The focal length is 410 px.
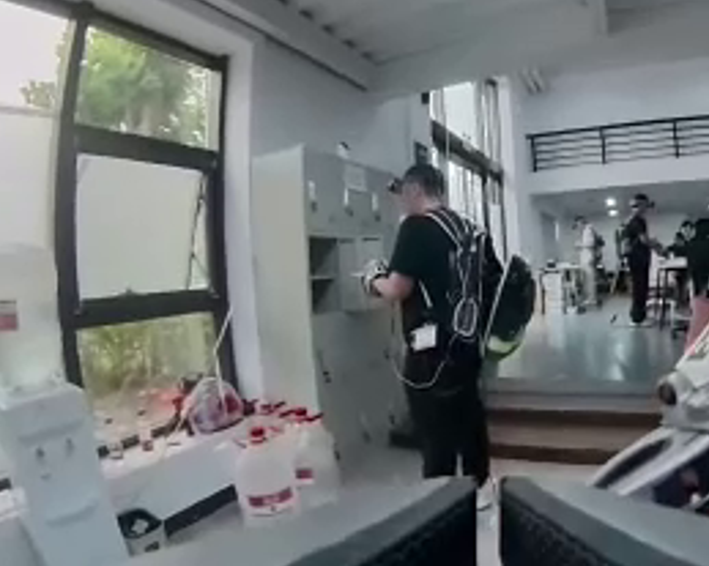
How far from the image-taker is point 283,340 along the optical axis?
236.4 centimetres

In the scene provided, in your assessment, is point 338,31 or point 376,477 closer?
point 376,477

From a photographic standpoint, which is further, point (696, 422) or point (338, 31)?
point (338, 31)

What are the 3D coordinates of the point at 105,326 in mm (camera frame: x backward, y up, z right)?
(-2120, -225, -1293)

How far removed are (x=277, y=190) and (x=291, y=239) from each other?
0.299 m

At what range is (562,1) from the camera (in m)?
2.164

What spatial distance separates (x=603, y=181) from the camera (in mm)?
4182

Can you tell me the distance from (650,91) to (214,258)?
4.960 m

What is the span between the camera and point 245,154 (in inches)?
99.00

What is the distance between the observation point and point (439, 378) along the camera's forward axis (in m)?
1.723

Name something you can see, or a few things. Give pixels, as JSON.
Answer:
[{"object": "backpack", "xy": [507, 299]}]

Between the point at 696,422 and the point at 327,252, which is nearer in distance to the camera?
the point at 696,422

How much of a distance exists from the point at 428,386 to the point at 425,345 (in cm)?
18.5

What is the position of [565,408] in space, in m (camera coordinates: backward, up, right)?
(-2.356, -0.839, 1.312)

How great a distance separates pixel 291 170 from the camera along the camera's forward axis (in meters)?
2.266

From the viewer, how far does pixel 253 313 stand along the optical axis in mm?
2511

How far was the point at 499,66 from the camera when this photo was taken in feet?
8.755

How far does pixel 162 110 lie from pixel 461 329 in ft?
7.042
